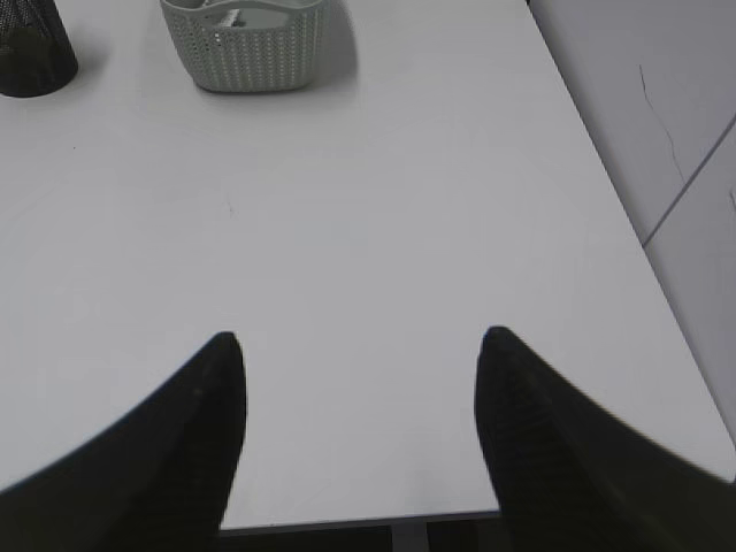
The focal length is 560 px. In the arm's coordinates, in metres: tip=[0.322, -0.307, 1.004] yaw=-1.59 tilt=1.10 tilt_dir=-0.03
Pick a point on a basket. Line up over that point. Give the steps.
Basket: at (247, 52)
Spot straight below the gripper: below the image
Error right in the image ≈ -0.088 m
Error up in the image ≈ 0.386 m
Image right, in the arm's axes = (cos(yaw), sin(yaw)) = (cos(-1.59), sin(-1.59)) = (-0.019, -1.000)
Image up, in the arm's axes = (-sin(yaw), cos(yaw)) = (1.000, -0.019)
Move = error right × image right + error up × image up = -0.088 × (-0.019, -1.000) + 0.386 × (1.000, -0.019) = (0.388, 0.081) m
New position = tip + move = (0.322, -0.307) + (0.388, 0.081) = (0.710, -0.226) m
Distance to move = √(0.388² + 0.081²) = 0.396 m
Lined up before the move (within 0.02 m)? 0.396 ≥ 0.02, so no
